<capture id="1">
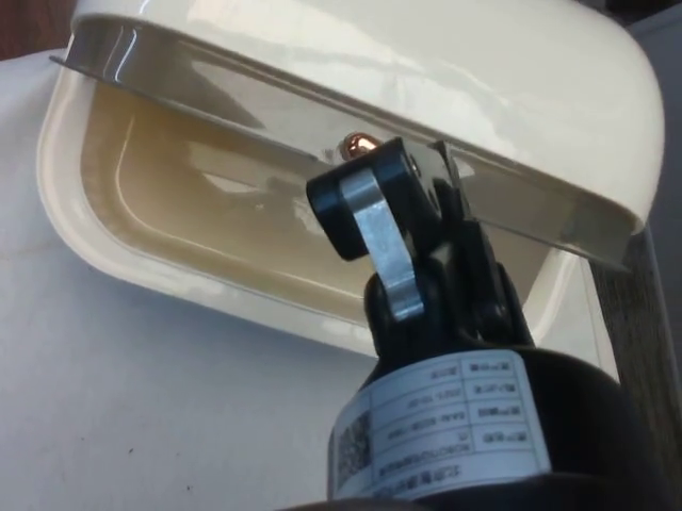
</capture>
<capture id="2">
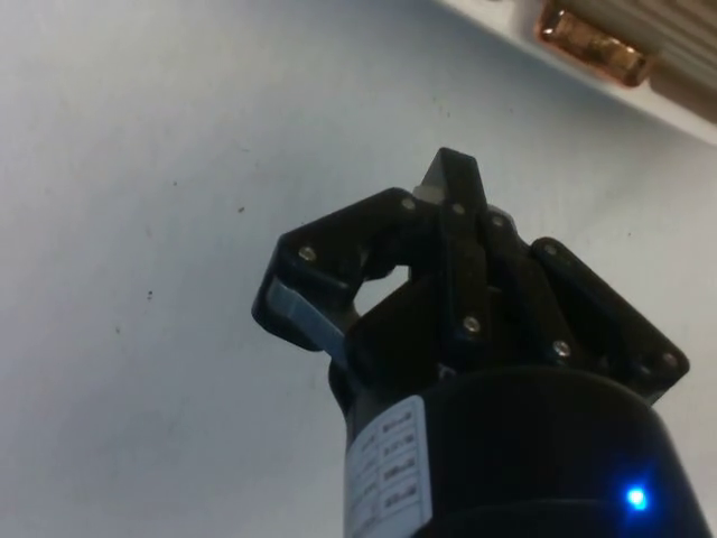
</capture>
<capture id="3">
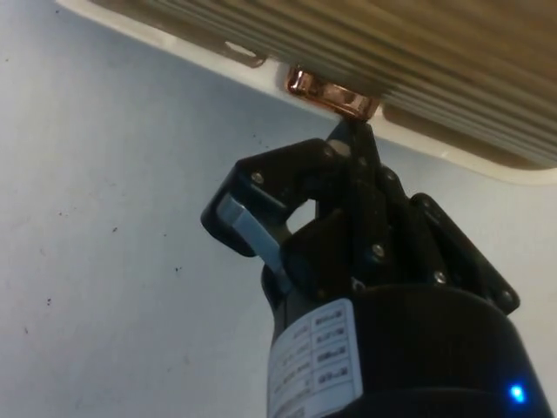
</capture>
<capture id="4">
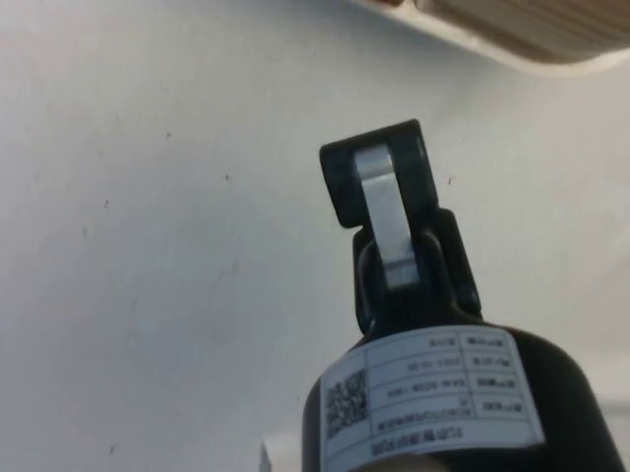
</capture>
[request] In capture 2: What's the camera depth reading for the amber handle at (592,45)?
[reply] roughly 23.0 cm
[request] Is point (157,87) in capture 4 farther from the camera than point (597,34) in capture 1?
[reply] yes
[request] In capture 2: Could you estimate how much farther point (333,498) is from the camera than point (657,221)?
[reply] roughly 8.6 cm
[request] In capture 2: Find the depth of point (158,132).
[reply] roughly 37.1 cm
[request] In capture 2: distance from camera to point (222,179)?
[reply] roughly 38.6 cm
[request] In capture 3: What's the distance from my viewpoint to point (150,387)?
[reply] roughly 45.9 cm
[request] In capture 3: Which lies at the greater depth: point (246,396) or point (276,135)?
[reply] point (246,396)
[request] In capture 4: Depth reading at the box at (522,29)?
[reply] roughly 32.1 cm
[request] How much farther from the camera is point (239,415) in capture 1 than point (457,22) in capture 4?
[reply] 22.4 cm
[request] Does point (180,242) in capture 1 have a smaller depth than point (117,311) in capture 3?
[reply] no
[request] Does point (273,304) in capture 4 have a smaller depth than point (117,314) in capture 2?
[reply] no
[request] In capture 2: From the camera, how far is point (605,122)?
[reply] roughly 39.3 cm
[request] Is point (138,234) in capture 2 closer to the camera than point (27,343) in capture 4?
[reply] yes
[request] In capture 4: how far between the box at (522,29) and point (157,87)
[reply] roughly 26.5 cm
